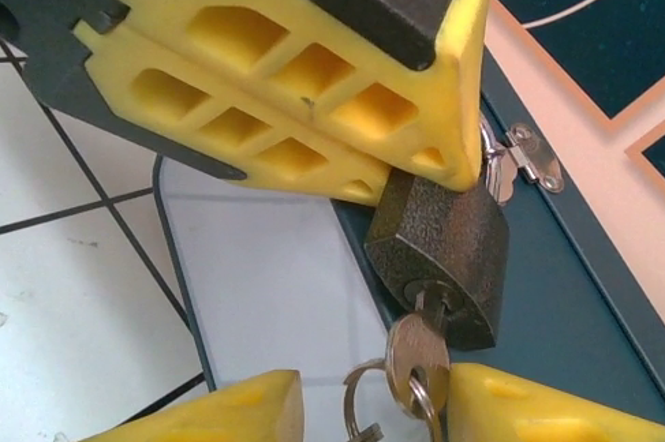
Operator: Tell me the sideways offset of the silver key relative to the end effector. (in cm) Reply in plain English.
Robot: Just about 0.6 cm right.
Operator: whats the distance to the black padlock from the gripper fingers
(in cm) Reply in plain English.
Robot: Approximately 2.7 cm.
